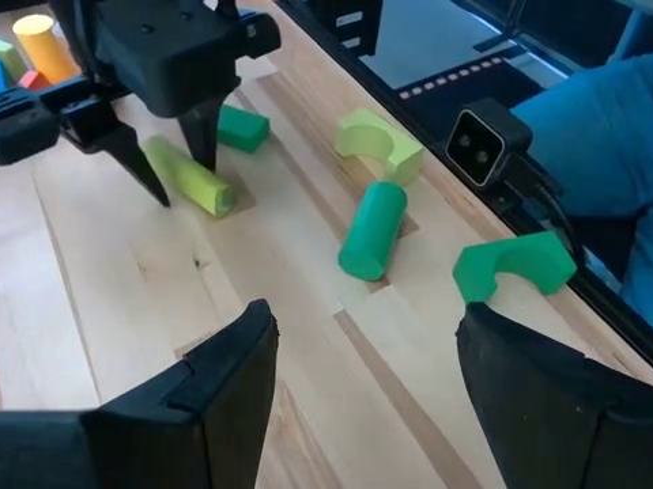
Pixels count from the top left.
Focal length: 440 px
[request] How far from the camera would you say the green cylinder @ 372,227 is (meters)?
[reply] I'd say 0.269 meters.
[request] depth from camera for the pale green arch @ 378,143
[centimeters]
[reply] I'd estimate 32.6 centimeters.
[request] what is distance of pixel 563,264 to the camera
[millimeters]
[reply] Depth: 255 millimeters.
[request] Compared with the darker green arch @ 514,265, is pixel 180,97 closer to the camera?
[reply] yes
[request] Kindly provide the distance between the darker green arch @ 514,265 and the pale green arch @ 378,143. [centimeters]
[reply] It comes to 12.9 centimeters.
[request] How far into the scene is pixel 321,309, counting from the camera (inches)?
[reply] 10.4 inches or so.
